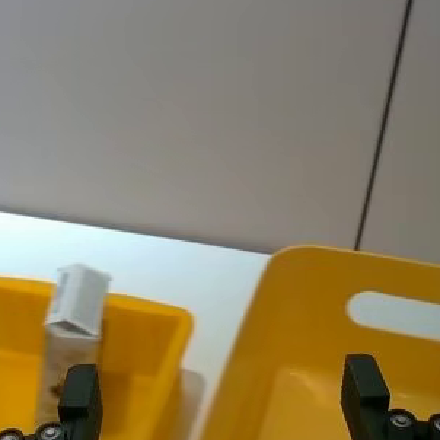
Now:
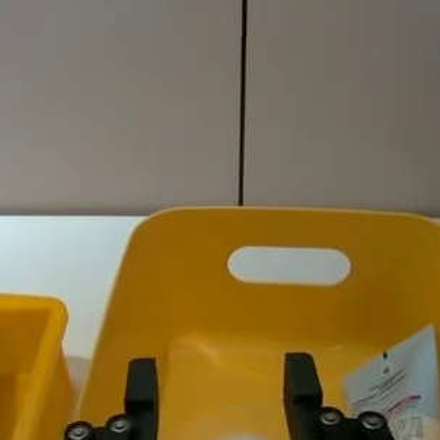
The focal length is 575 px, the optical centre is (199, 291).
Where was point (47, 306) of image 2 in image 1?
[177, 316]
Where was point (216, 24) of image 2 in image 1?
[365, 86]
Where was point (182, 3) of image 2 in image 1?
[338, 65]
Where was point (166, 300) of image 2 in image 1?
[283, 330]
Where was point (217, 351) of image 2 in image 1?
[320, 388]
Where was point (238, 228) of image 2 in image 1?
[362, 272]
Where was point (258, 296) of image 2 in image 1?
[370, 341]
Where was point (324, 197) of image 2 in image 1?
[439, 261]
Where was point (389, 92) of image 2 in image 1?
out of view
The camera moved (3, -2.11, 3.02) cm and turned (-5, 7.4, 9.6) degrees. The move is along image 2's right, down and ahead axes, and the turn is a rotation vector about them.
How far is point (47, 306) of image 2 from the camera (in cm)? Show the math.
In image 1: (177, 316)
Lens distortion: small
With the camera's turn undone = (177, 316) rotated by (5, -7.4, -9.6) degrees = (102, 276)
Shift in x = 102 - 47 = 55 px
Pixels from centre = 102 - 199 = -97 px
Depth = (focal length * move right - pixels from centre * move ahead) / shift = (575 * 3 - (-97) * 3.02) / 55 = (1725 - (-292.94)) / 55 = 2017.94 / 55 = 36.7 cm
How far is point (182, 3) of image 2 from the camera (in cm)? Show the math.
In image 1: (338, 65)
Lens distortion: small
With the camera's turn undone = (338, 65) rotated by (5, -7.4, -9.6) degrees = (221, -5)
Shift in x = 221 - 182 = 39 px
Pixels from centre = 221 - 199 = 22 px
Depth = (focal length * move right - pixels from centre * move ahead) / shift = (575 * 3 - 22 * 3.02) / 39 = (1725 - 66.44) / 39 = 1658.56 / 39 = 42.5 cm
